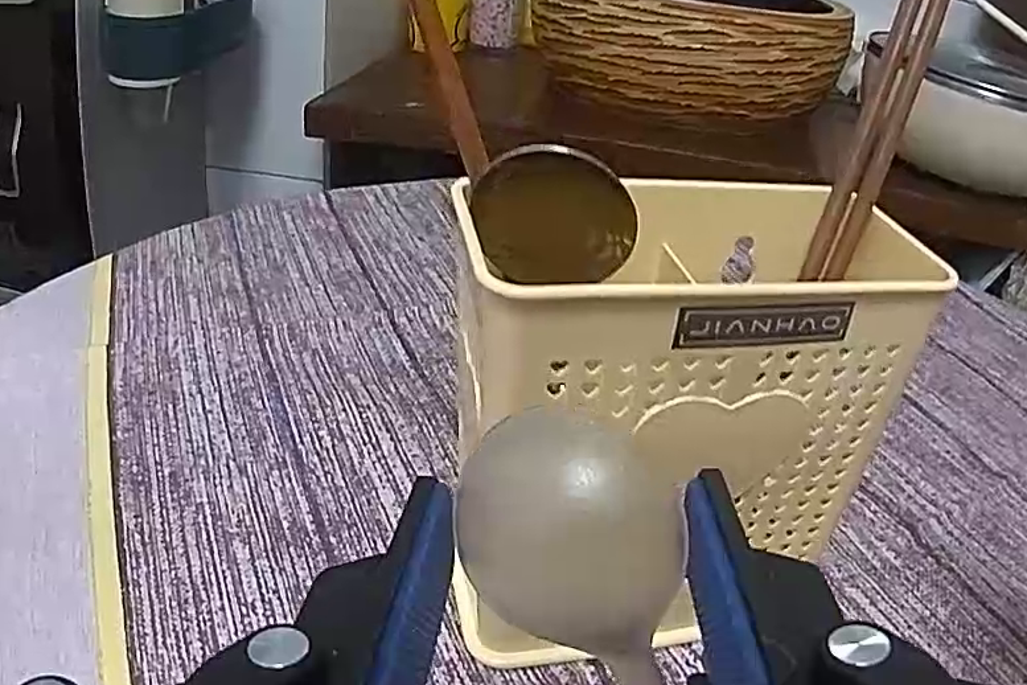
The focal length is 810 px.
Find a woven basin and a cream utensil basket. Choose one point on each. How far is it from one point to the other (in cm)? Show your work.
Woven basin: at (657, 40), depth: about 77.1 cm
Cream utensil basket: at (635, 344), depth: about 20.0 cm
Offset in the image plane: about 26.7 cm
Depth offset = 77.1 - 20.0 = 57.1 cm
Distance = sqrt(offset in the image plane^2 + depth offset^2) = sqrt(26.7^2 + 57.1^2) = 63.0 cm
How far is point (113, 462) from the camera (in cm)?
31.1
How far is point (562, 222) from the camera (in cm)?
22.1
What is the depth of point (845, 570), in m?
0.32
